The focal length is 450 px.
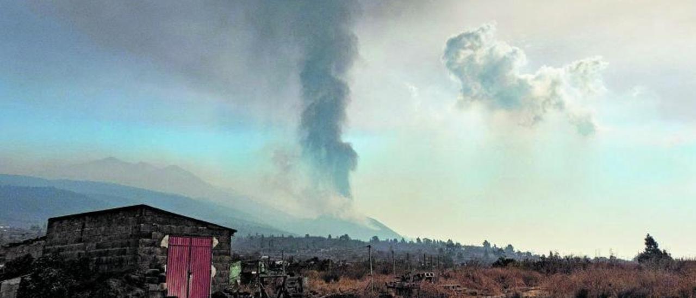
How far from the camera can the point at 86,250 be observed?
21094mm

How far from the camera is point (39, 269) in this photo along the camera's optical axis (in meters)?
21.1

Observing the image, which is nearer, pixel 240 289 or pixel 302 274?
pixel 240 289

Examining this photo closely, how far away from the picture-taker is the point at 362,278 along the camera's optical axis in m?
36.9

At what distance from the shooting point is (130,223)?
1977cm

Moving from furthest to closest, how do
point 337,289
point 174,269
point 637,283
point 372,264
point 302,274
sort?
point 372,264
point 302,274
point 337,289
point 637,283
point 174,269

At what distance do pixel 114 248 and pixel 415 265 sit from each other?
44.1 m

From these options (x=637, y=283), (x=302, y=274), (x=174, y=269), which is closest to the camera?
(x=174, y=269)

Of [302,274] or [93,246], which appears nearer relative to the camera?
[93,246]

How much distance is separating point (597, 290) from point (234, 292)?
63.3ft

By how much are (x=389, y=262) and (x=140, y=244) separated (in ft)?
133

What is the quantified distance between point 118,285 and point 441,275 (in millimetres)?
26131

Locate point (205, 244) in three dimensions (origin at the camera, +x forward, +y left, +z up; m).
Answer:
(22.84, 7.28, -4.87)

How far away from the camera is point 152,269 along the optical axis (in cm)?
1966

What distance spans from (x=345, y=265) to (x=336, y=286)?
15606mm

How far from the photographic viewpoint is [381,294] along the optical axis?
27.8 m

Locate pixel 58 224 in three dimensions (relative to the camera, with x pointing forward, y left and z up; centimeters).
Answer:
(2305, 1488, -390)

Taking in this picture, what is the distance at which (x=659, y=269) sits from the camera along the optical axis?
30312 millimetres

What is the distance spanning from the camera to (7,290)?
1903 cm

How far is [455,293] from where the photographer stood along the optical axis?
92.0 ft

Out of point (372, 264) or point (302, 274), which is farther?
point (372, 264)

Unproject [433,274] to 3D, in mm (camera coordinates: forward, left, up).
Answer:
(34156, -6492, -9562)

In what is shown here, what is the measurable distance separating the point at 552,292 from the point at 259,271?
56.2 ft
